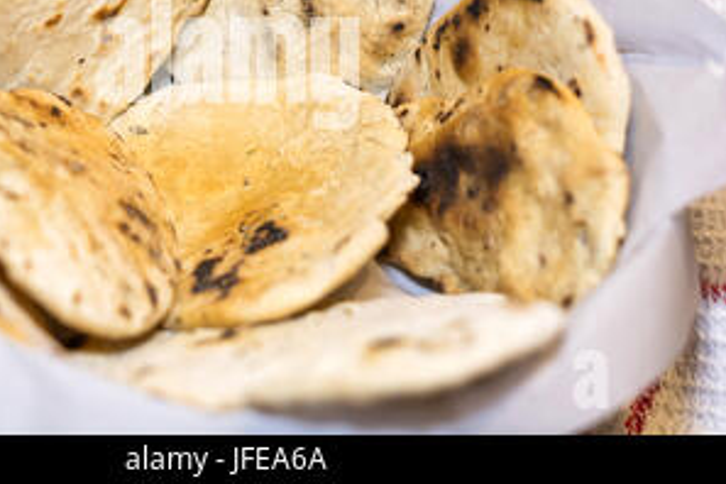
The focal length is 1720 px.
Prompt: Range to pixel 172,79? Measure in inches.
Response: Roughly 24.6 in.

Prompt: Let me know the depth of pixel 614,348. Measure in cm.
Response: Close to 48.4 cm.

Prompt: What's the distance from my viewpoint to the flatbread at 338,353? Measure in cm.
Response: About 46.1 cm from the camera.

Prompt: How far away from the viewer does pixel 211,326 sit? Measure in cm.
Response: Maybe 51.4 cm.

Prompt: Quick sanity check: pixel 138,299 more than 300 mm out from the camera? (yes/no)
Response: Yes.

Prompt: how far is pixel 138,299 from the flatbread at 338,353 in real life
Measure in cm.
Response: It comes to 6.8 cm.

